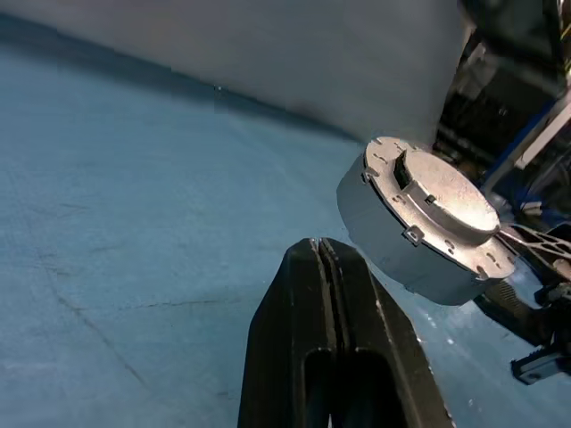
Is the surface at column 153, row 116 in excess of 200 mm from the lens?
Yes

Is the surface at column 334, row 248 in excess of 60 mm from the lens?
Yes

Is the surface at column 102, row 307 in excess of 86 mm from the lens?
Yes

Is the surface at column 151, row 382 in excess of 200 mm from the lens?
No

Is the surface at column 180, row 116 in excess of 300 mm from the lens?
Yes

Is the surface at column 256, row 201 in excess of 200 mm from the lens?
Yes

